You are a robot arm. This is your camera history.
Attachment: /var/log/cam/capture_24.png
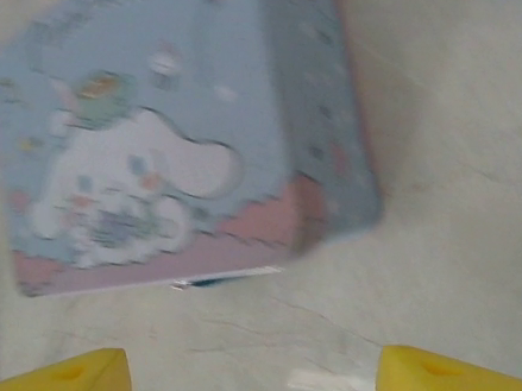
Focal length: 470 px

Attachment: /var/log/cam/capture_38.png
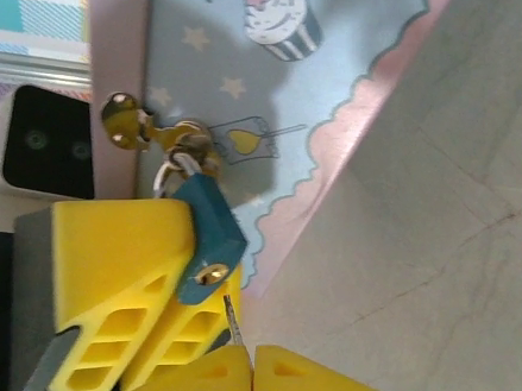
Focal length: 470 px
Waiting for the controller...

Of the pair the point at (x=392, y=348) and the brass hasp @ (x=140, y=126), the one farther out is the point at (x=392, y=348).
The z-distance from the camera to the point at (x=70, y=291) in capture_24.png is 20.8 centimetres.
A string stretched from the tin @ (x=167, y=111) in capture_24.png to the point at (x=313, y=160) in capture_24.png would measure 5.7 centimetres.
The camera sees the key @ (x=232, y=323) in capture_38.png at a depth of 12.5 centimetres.
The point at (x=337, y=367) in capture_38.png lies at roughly 24.2 centimetres from the camera.
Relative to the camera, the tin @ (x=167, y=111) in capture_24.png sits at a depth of 16.8 centimetres.
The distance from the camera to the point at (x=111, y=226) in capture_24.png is 19.0 centimetres.
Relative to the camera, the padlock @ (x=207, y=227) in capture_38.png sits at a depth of 11.2 centimetres.
